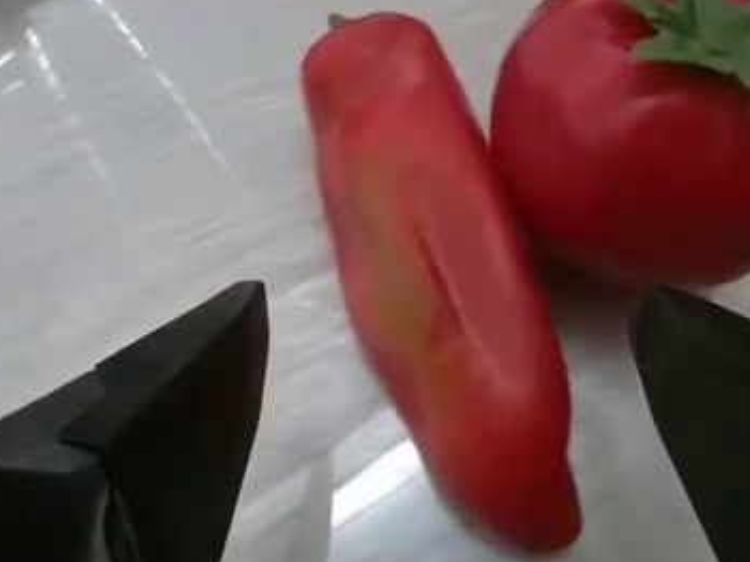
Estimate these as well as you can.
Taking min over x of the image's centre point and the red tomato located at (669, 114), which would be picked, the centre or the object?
the centre
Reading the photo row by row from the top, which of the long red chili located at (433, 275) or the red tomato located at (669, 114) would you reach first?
the red tomato
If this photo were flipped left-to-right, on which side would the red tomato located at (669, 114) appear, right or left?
left
